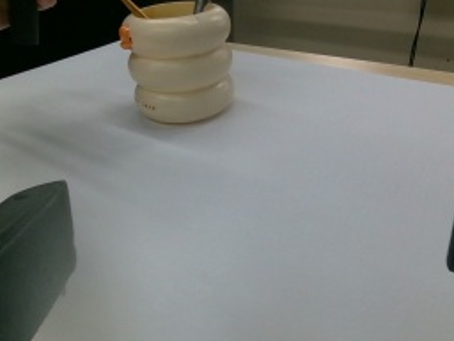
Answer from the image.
> Please report the distance between the lens and the cup. Tell me briefly.
Somewhere near 13.3 inches.
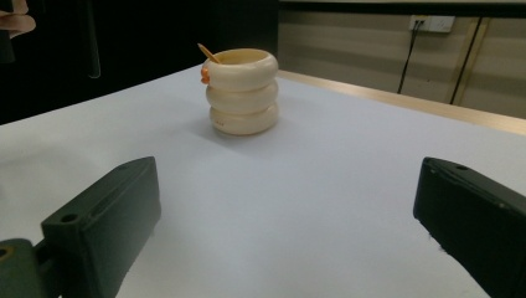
> Please report the distance between the lens and the thin orange-tipped stick. Tell me briefly.
Somewhere near 13.8 inches.
